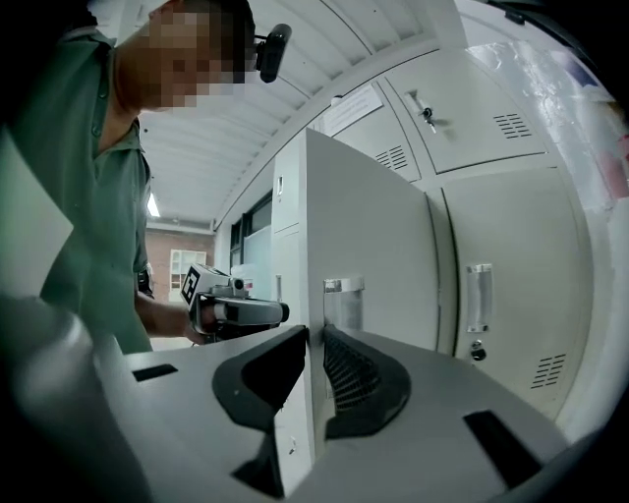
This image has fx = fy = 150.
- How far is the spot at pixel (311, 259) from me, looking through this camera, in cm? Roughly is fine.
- Approximately 11 cm
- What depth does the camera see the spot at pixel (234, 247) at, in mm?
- Approximately 3414 mm
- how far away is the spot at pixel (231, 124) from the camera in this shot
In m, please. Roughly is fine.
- Approximately 1.21 m
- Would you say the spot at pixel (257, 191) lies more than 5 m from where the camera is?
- No
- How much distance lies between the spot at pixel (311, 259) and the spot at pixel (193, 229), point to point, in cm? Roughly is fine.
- Approximately 488 cm
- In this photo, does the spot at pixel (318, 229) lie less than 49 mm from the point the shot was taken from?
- No
